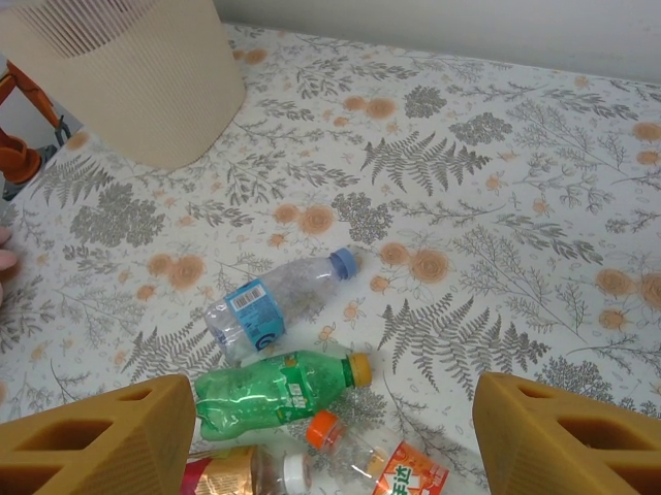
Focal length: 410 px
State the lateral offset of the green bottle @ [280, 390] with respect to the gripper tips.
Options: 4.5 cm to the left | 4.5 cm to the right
4.5 cm to the left
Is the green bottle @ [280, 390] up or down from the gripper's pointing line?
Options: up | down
down
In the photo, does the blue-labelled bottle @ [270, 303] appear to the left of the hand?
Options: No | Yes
Yes
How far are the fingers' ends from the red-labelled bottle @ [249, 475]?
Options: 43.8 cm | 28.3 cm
28.3 cm
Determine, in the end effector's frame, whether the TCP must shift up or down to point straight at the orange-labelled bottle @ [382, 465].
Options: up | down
down
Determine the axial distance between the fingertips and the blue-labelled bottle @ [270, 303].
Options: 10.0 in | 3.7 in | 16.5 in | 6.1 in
10.0 in
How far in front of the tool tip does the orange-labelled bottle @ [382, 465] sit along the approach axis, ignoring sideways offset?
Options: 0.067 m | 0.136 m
0.136 m
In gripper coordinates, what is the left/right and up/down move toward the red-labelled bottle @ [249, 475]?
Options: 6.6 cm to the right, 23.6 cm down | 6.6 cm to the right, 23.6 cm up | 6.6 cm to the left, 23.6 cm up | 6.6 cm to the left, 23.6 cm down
6.6 cm to the left, 23.6 cm down
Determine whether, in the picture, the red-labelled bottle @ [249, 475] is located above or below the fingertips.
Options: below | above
below
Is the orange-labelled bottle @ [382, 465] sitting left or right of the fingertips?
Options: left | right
right
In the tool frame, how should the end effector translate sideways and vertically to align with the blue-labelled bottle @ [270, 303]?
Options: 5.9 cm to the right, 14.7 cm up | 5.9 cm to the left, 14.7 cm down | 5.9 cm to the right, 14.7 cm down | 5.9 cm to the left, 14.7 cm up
5.9 cm to the left, 14.7 cm down
